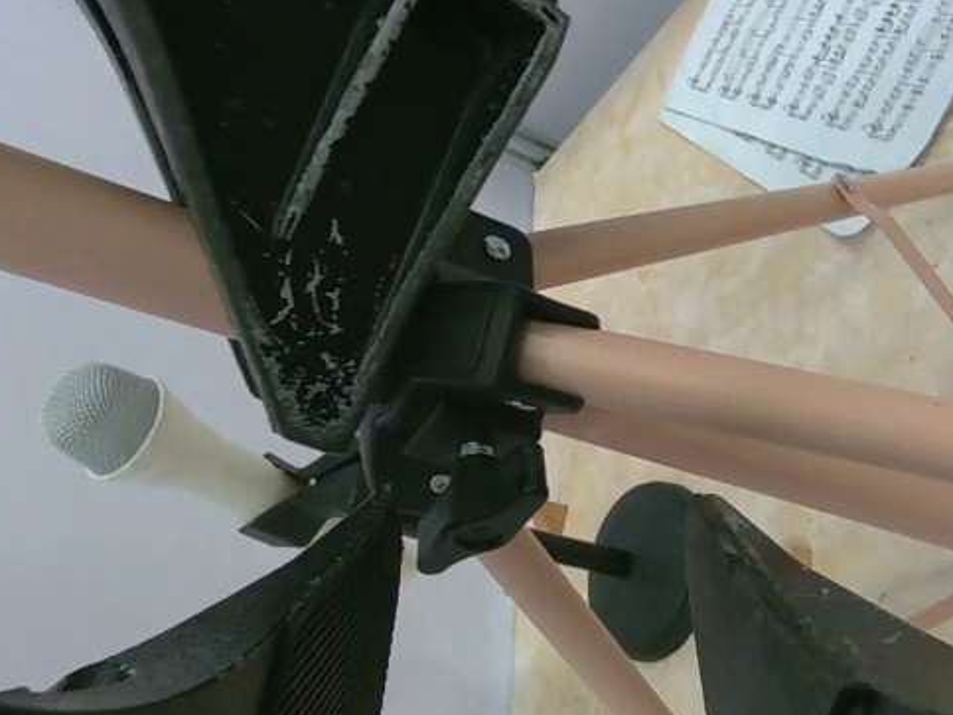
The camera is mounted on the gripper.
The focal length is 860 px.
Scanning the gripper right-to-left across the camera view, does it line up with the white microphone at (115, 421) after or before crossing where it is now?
after

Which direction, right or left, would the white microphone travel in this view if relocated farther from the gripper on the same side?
left

